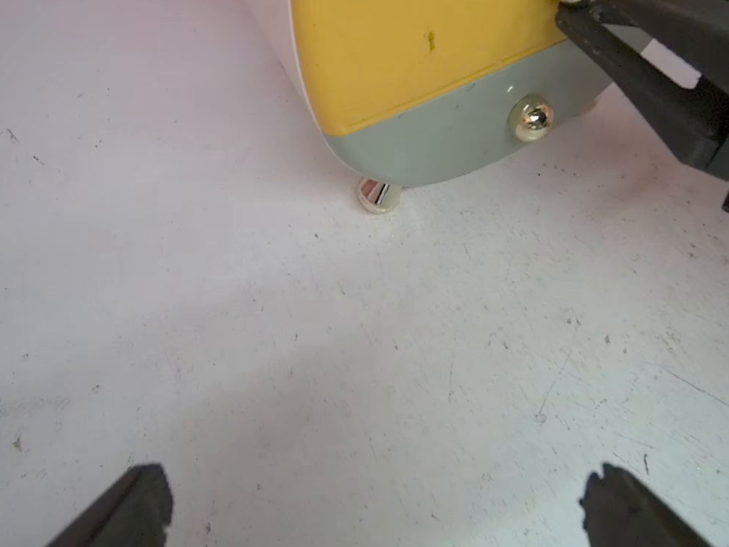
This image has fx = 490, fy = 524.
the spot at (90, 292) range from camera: 28.6 cm
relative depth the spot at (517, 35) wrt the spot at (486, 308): -7.0 cm
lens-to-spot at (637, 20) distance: 15.9 cm
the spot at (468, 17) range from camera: 18.4 cm
